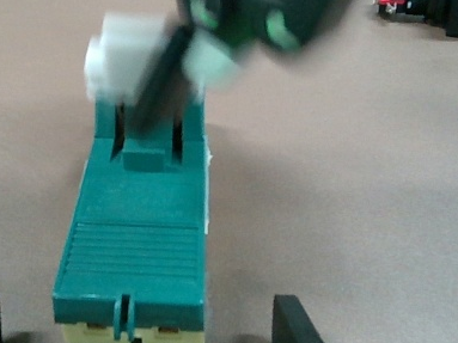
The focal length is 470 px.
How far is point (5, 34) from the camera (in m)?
0.307
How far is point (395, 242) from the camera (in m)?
0.179
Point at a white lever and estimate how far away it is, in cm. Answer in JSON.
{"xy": [123, 60], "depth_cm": 14.7}
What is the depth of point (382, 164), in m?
0.213
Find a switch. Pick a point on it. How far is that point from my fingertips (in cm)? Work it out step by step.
Where the fingertips would meet: at (134, 321), depth ≈ 16.4 cm
Switch: at (135, 243), depth ≈ 14.0 cm
Forward = object depth - fingertip depth = 14.0 - 16.4 = -2.4 cm
Right of the fingertips ≈ 0.2 cm
Down from the fingertips ≈ -3.3 cm
Distance = sqrt(forward^2 + right^2 + down^2) = sqrt((-2.4)^2 + 0.2^2 + (-3.3)^2) = 4.1 cm
